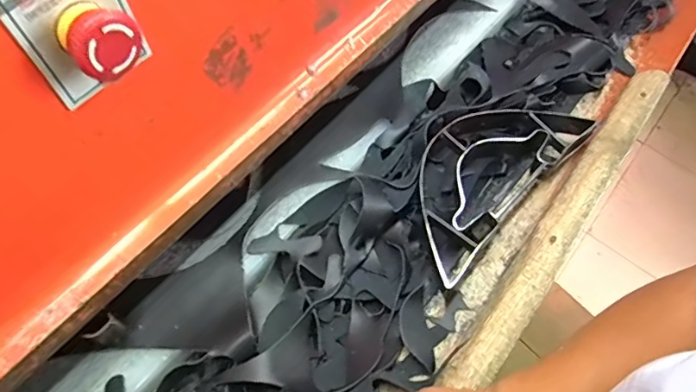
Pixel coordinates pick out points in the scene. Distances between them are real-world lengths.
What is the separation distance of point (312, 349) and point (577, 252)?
142.8 centimetres

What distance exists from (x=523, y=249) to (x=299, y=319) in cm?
23.0

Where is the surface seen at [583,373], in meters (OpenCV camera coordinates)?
(0.168, 0.127, 0.338)

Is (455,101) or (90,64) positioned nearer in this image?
(90,64)

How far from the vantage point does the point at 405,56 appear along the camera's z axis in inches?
23.83

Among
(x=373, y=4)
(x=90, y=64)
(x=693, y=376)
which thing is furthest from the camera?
(x=373, y=4)

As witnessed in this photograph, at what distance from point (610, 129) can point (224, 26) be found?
0.410 metres

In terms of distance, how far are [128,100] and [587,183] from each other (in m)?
0.421

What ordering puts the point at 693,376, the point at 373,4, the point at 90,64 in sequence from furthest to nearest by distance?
the point at 373,4, the point at 90,64, the point at 693,376

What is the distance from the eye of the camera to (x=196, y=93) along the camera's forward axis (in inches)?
15.93

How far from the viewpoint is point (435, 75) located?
1.952ft

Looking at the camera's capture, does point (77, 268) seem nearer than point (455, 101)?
Yes

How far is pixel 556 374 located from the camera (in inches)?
13.68

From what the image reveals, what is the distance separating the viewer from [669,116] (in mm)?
1833

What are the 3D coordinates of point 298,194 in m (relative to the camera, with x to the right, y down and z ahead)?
(-0.047, -0.001, 0.513)

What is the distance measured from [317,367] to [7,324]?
0.751 ft

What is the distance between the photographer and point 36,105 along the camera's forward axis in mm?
308

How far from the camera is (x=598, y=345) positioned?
35.3 centimetres

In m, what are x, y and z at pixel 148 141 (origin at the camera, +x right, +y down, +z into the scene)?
(-0.142, -0.039, 0.391)

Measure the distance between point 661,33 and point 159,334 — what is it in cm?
70.4

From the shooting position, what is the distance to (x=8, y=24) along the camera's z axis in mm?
270

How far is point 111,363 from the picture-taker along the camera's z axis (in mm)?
436

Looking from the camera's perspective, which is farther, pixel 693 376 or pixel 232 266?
pixel 232 266
